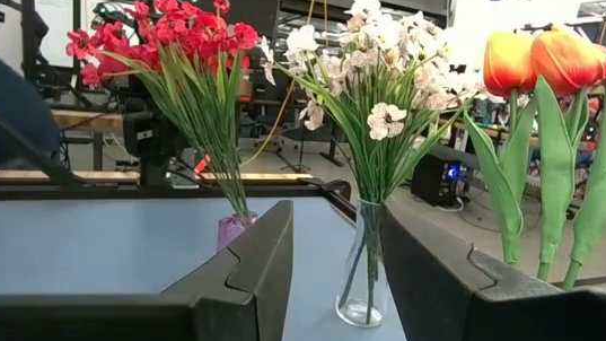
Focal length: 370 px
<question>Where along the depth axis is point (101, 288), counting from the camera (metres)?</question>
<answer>0.426 m</answer>
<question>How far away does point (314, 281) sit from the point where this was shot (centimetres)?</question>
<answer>49.1 cm</answer>
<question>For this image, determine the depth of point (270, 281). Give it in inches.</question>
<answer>2.6 in</answer>
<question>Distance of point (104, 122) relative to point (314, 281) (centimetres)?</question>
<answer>153.4 cm</answer>
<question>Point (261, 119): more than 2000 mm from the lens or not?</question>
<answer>Yes</answer>
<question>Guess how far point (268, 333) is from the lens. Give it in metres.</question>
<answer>0.068 m</answer>
